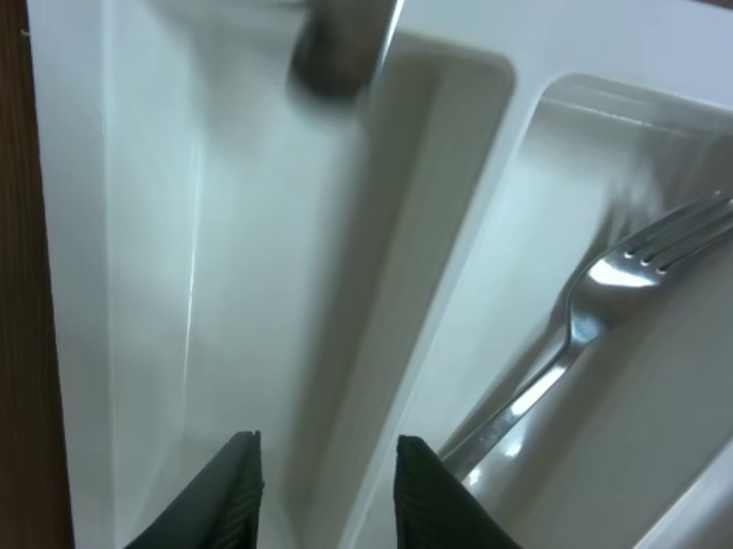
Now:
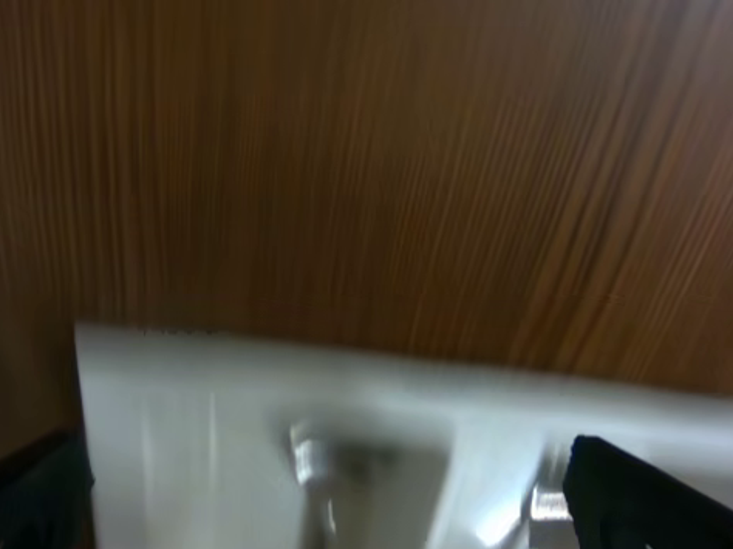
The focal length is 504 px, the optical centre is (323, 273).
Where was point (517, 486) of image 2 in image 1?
[567, 246]
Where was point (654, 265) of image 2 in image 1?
out of view
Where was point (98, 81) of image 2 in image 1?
out of view
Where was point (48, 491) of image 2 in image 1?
on the gripper
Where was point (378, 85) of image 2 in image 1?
out of view
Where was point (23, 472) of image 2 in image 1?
on the gripper
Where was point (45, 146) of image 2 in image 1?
out of view
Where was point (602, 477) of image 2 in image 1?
on the gripper
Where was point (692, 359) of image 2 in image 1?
out of view
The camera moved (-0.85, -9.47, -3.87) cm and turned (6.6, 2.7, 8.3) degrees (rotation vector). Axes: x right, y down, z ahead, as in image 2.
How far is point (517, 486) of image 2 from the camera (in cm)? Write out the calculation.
Same point in image 1: (567, 246)
Lens distortion: small
With the camera's turn undone = (567, 246) rotated by (-6.6, -2.7, -8.3) degrees = (536, 271)
Shift in y = 271 - 486 = -215 px
Pixels from centre = 271 - 273 = -2 px
Depth = (focal length * move down - pixels from centre * move ahead) / shift = (504 * (-9.47) - (-2) * (-3.87)) / (-215) = (-4772.88 - 7.74) / (-215) = -4780.62 / (-215) = 22.2 cm
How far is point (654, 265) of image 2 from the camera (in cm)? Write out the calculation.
Same point in image 1: out of view, so can't triangulate
Estimated depth ≈ 18.3 cm
